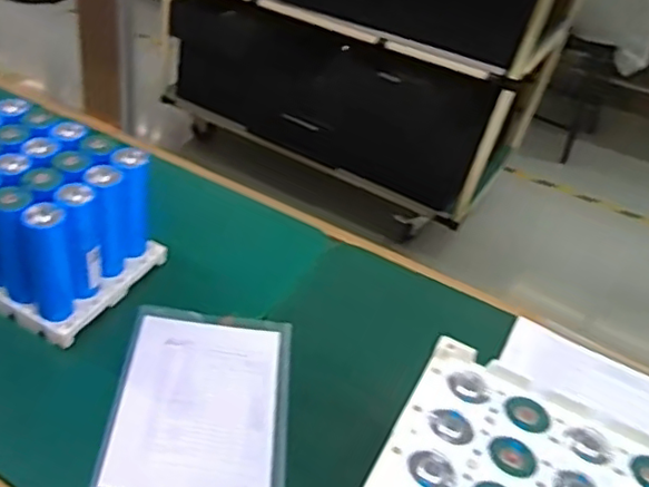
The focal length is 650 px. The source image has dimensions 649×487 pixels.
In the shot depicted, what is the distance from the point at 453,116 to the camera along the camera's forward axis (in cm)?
220.8

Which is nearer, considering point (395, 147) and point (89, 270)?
point (89, 270)

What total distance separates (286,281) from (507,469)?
412 millimetres

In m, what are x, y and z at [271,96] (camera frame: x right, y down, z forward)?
(-0.204, -0.539, 2.429)

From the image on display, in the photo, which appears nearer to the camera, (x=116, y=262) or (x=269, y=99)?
(x=116, y=262)

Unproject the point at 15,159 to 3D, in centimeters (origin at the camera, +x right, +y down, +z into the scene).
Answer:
(-31.7, -8.7, 63.1)

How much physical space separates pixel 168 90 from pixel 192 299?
1925 millimetres

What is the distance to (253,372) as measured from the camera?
0.662 meters

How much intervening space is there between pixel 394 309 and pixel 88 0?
24.20 inches

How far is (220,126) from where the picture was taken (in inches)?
100.67

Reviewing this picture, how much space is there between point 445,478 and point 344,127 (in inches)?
78.77

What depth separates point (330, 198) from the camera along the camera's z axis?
2543mm

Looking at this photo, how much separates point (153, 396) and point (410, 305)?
0.351 meters

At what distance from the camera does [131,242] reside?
0.719m

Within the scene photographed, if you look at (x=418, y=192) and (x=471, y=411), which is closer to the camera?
(x=471, y=411)

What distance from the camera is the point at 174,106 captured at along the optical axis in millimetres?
2567

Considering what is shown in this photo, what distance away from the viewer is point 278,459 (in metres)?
0.584

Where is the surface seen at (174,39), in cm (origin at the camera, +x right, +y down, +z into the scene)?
(-56.2, -75.8, 240.5)

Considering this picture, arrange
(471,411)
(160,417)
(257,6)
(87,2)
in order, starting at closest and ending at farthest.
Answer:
(471,411) → (160,417) → (87,2) → (257,6)

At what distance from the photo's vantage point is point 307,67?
7.642ft

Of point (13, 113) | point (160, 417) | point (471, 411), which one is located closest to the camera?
point (471, 411)

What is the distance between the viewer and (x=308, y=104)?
238.4 centimetres

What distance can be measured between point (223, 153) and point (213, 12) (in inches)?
21.23
